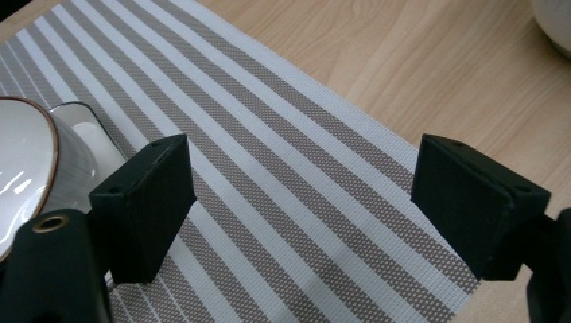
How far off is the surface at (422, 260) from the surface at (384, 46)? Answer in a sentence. It comes to 15.0 cm.
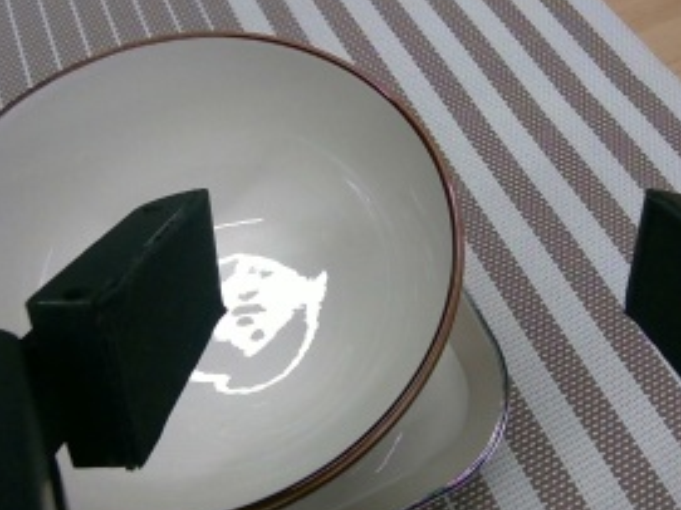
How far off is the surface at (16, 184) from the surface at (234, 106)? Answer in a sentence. It comes to 6.4 cm.
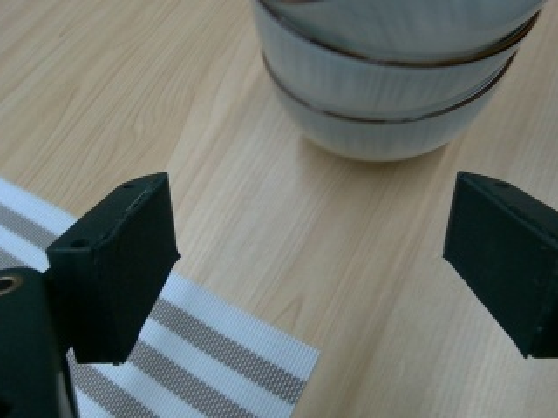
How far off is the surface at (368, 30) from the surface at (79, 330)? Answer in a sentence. It comes to 11.5 cm.
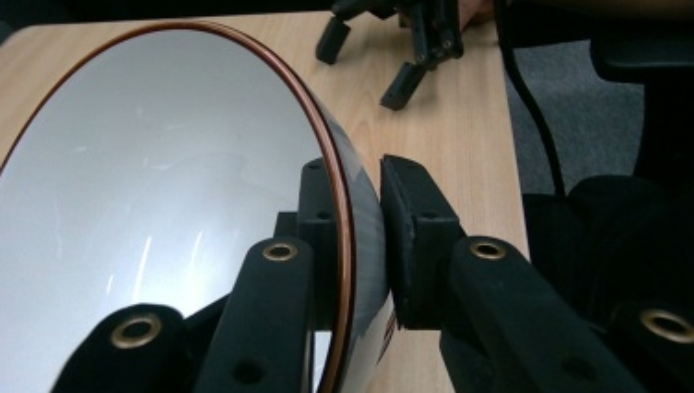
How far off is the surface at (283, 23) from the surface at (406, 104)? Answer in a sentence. It comes to 20.1 cm.
